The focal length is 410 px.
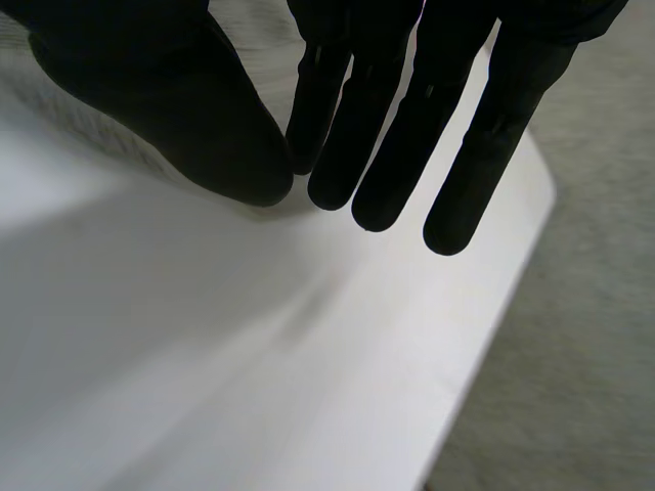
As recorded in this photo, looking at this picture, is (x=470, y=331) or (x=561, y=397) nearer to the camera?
(x=470, y=331)

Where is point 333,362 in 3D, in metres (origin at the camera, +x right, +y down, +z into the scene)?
(0.005, 0.067, 0.224)

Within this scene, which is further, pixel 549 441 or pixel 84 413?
pixel 549 441

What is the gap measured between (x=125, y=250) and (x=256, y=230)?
0.068 meters

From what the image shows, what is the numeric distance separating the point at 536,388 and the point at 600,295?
0.258m

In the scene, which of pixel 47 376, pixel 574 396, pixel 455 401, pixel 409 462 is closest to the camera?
pixel 47 376

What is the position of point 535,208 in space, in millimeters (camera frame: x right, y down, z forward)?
(280, -45, 530)

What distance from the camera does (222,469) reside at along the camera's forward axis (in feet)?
0.559

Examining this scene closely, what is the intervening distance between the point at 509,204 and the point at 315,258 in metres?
0.319

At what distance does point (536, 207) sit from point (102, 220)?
0.527 metres

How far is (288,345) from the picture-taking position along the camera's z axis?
209mm

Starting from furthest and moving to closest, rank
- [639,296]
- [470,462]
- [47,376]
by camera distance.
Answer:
1. [470,462]
2. [639,296]
3. [47,376]

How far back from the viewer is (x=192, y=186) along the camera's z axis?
0.200 m

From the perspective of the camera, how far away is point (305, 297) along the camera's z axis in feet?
0.741

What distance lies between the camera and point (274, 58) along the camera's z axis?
0.882 ft

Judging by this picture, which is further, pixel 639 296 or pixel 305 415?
pixel 639 296

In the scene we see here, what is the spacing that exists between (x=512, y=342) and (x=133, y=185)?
0.803 meters

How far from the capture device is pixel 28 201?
0.501ft

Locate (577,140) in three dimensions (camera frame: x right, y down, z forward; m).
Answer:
(0.373, -0.150, 0.588)

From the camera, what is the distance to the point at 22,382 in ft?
0.446

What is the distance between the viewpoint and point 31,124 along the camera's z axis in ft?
0.529

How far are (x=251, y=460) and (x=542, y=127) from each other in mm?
624

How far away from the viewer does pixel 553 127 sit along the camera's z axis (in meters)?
0.599
